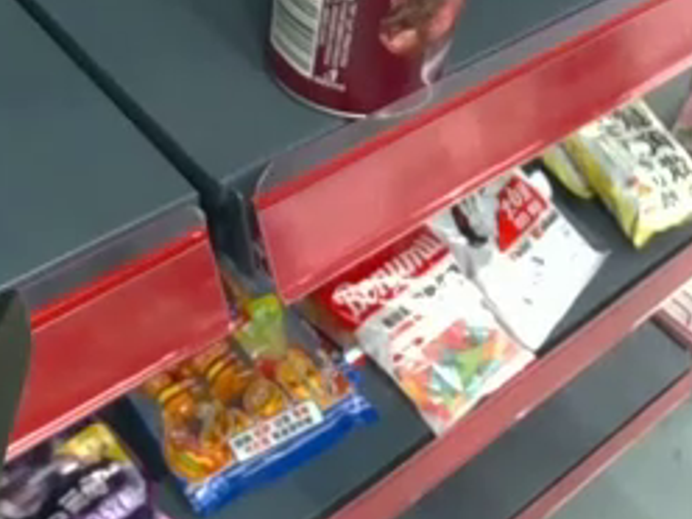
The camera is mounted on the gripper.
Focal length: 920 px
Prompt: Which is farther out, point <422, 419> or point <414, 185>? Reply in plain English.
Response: Depth comparison of point <422, 419> and point <414, 185>: the farther is point <422, 419>.

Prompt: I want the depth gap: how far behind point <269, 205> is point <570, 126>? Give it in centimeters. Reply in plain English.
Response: How much farther point <570, 126> is than point <269, 205> from the camera: 9.7 cm.

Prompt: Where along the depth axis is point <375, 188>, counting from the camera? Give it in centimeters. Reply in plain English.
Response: The distance from the camera to point <375, 188> is 33.7 cm.

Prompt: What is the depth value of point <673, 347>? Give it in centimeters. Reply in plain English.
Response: Point <673, 347> is at a depth of 139.4 cm.

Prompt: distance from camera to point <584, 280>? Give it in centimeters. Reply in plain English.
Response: The picture puts point <584, 280> at a depth of 86.8 cm.

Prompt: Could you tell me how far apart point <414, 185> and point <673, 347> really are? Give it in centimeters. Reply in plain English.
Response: The distance from point <414, 185> to point <673, 347> is 115.5 cm.

